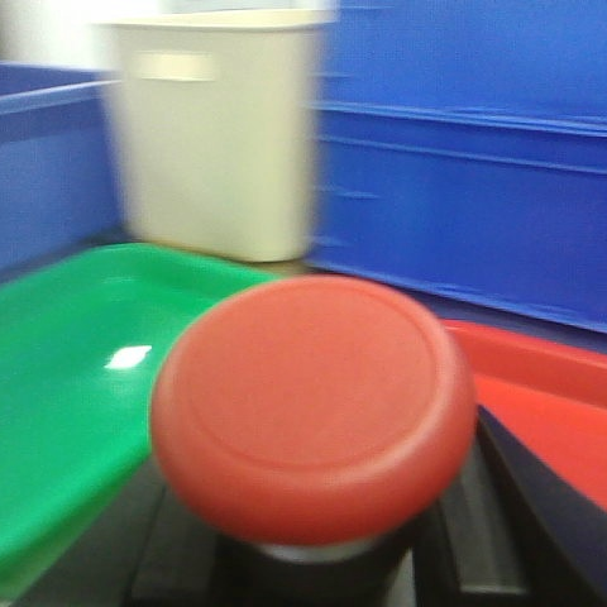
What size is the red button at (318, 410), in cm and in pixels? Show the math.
Real span ≈ 3.9 cm
Edges: (152, 410), (474, 410)
Apparent span = 474 - 152 = 322 px
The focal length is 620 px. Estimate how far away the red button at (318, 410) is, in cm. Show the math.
Depth = focal length × real span / apparent span = 620 × 3.9 / 322 = 7.5 cm
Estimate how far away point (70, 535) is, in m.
0.32
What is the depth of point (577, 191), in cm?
48.3
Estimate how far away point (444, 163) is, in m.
0.53
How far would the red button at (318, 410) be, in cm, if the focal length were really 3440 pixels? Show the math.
Depth = focal length × real span / apparent span = 3440 × 3.9 / 322 = 41.7 cm
